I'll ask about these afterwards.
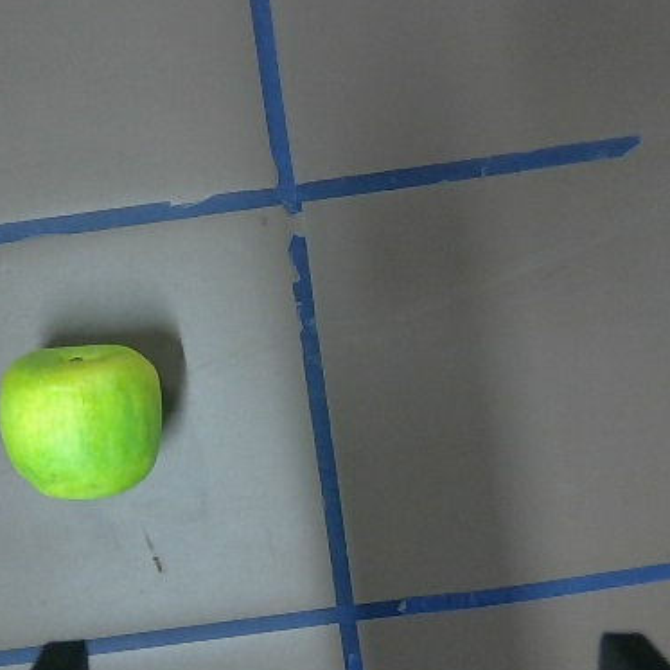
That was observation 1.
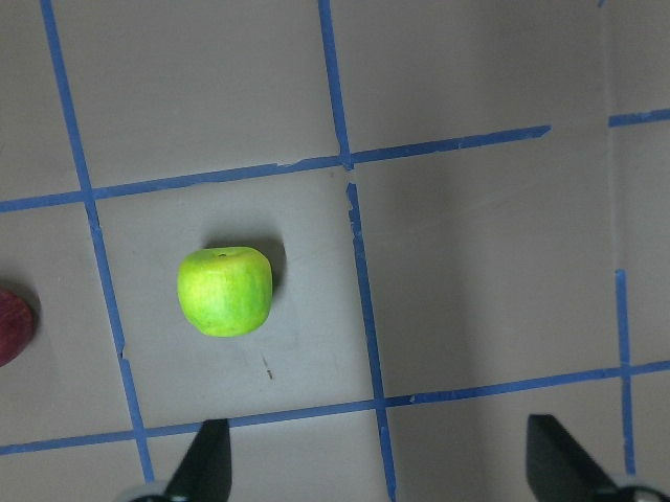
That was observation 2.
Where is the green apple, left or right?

left

